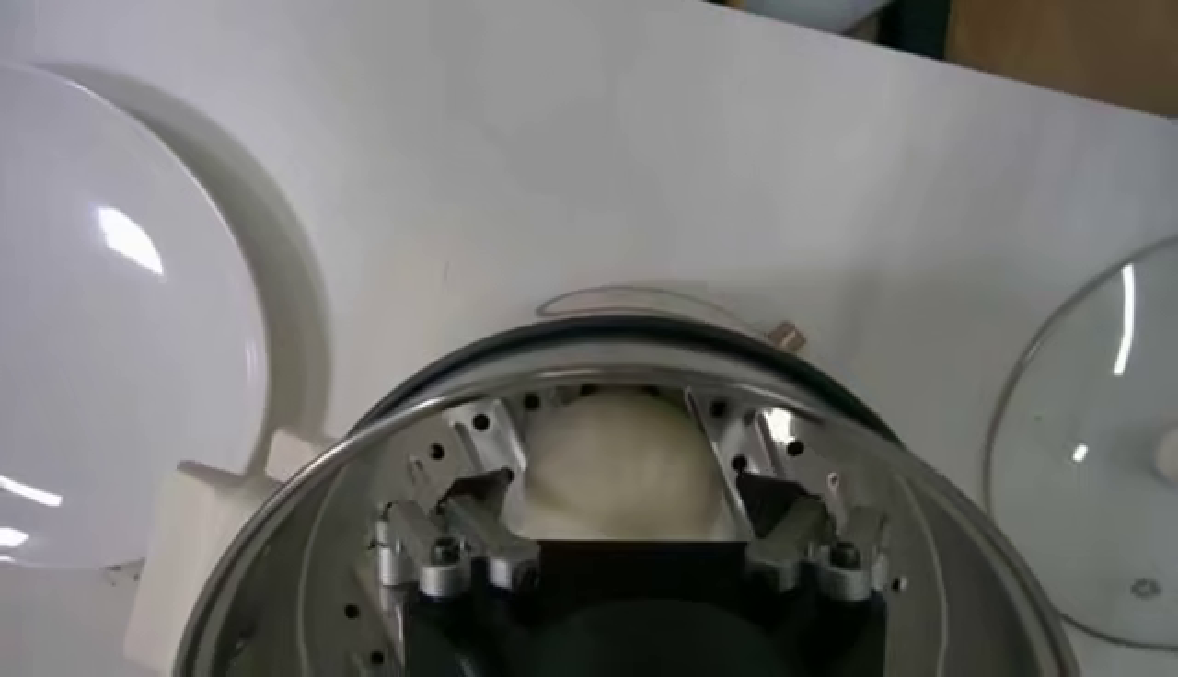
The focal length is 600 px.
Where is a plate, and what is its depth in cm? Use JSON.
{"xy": [133, 330], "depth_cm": 38.8}
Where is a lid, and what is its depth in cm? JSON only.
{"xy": [1081, 479], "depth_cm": 38.4}
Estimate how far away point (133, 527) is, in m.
0.414
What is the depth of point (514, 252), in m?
0.375
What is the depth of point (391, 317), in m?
0.385
